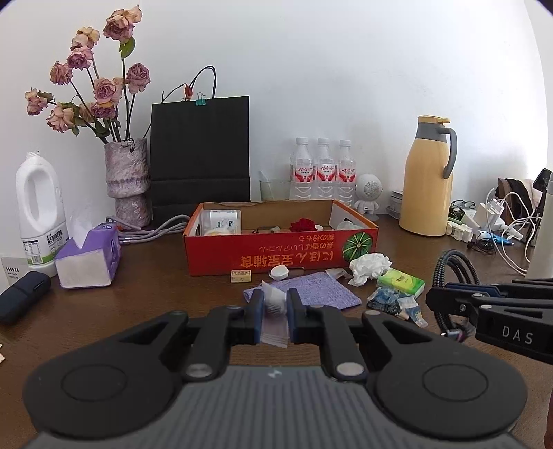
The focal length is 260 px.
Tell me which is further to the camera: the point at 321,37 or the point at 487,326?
the point at 321,37

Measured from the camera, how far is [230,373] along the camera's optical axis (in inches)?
2.25

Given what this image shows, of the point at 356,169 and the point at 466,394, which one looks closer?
the point at 466,394

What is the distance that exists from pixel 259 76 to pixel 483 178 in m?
0.942

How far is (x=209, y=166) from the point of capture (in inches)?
23.13

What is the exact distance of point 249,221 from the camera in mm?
610

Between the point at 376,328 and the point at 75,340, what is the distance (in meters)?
0.334

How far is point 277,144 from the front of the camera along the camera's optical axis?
692 millimetres

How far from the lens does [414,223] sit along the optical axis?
1.953ft

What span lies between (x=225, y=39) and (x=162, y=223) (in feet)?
1.765

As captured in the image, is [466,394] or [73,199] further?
[73,199]

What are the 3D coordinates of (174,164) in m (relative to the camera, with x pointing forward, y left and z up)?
(0.577, 0.245, 0.160)

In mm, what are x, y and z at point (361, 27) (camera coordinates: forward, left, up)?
(585, -268, 635)

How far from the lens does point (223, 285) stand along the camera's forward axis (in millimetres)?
379

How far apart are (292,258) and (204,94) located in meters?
0.515

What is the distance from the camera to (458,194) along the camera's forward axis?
31.60 inches

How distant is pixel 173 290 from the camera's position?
0.357 metres
